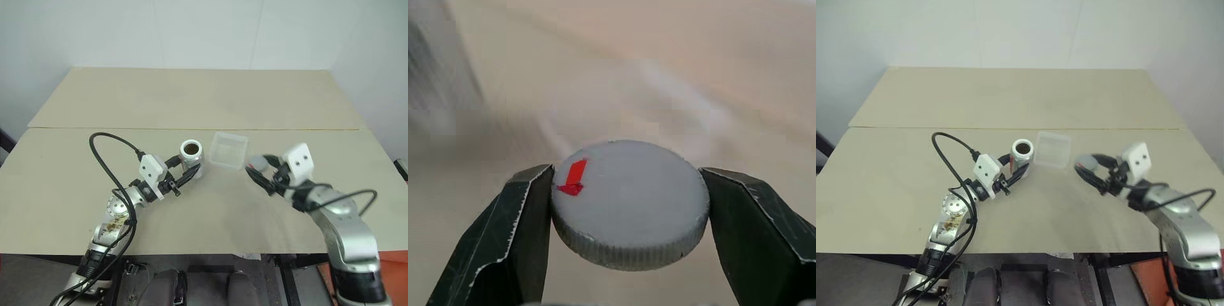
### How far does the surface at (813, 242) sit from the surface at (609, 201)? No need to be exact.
2 inches

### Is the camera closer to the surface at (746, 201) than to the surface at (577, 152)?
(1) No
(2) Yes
2

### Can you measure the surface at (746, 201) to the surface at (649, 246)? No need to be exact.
1 inch

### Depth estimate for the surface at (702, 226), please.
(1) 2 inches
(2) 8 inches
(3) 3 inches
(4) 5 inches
3

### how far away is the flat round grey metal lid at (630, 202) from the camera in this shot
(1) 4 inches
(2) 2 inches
1

